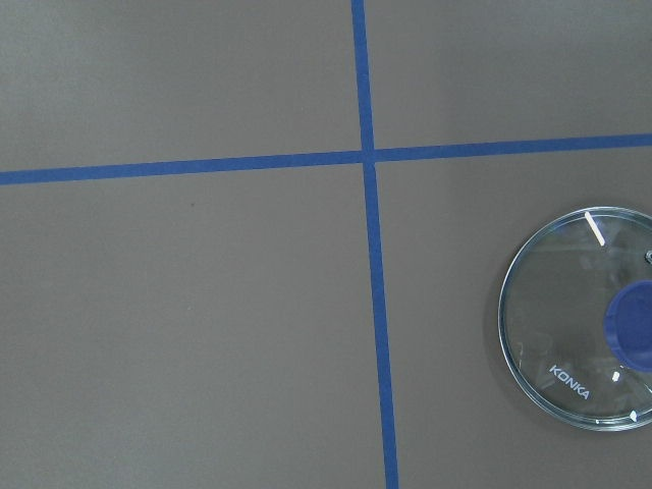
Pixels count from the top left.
> More than 20cm between the camera and the point at [179, 259]?
Yes.
> Find the depth of the point at [431, 454]. (in centimeters) Number only.
37.7
> I want to know how far the point at [554, 450] is from the camera. (in centimeters) Number only.
38.0
